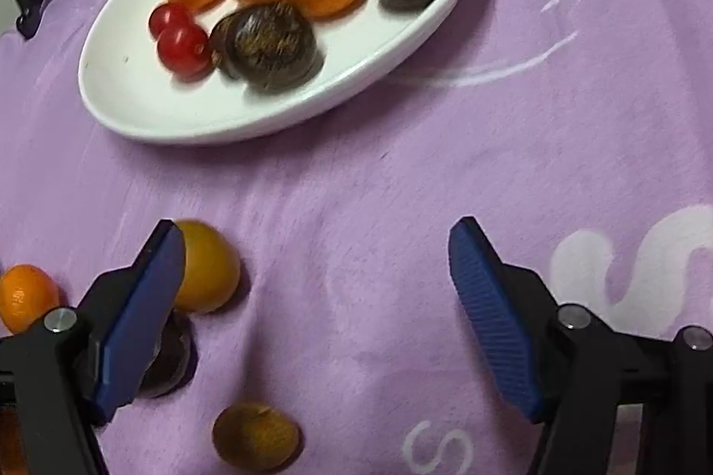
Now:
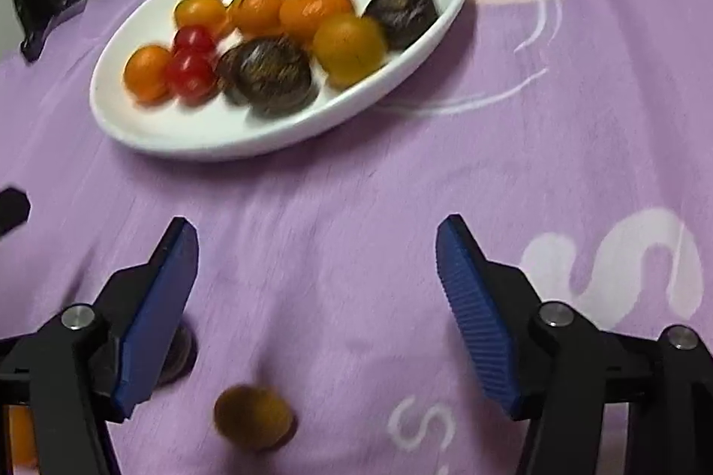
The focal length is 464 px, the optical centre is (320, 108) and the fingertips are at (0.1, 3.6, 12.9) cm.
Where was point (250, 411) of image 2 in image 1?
[254, 430]
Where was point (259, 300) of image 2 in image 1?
[261, 304]
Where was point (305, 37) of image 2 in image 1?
[305, 2]
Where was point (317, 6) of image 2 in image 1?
out of view
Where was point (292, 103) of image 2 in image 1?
[293, 76]
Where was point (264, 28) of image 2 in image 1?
out of view
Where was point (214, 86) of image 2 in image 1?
[209, 60]
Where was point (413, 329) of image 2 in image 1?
[429, 340]
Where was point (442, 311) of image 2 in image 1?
[461, 318]
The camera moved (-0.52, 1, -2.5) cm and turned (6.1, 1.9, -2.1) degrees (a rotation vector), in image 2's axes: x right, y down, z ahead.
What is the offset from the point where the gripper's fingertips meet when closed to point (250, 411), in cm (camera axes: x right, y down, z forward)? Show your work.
In image 1: (254, 430)
Lens distortion: too large to triangulate
Depth ~ 12.3 cm
Right of the camera ~ -2.2 cm
Down from the camera ~ 9.6 cm
Offset = (right, down, depth) - fingertips = (-2.2, 9.6, 12.3) - (0.1, 3.6, 12.9) = (-2.3, 6.0, -0.6) cm
Would the fingertips close on that exact spot? no
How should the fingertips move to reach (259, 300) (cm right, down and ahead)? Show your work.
In image 1: (261, 304)
Lens distortion: large, but it has little effect on this depth
Without the rotation = (261, 304) rotated by (-6.1, -1.9, 2.1) degrees = (233, 364)
Shift in y = 364 - 300 = 64 px
Pixels from centre = 364 - 108 = 256 px
Depth = (focal length * move down - pixels from centre * move ahead) / shift = (464 * 1 - 256 * (-2.5)) / 64 = (464 - (-640)) / 64 = 1104 / 64 = 17.2 cm
Right of the camera ~ -2.4 cm
Down from the camera ~ 7.7 cm
Offset = (right, down, depth) - fingertips = (-2.4, 7.7, 17.2) - (0.1, 3.6, 12.9) = (-2.5, 4.1, 4.3) cm
Would the fingertips close on that exact spot? no
